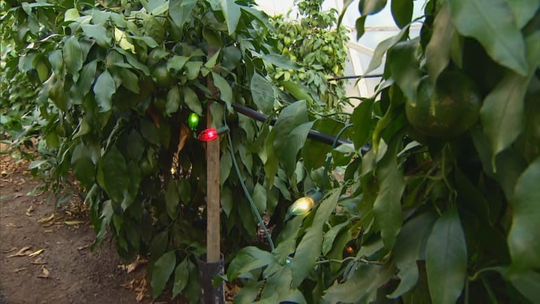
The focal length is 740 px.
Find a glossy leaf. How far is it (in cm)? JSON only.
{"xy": [388, 197], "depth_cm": 93.3}
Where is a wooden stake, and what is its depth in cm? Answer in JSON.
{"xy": [212, 187], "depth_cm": 188.3}
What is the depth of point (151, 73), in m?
1.785
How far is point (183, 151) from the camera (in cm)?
210.6
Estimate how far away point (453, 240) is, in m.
0.885
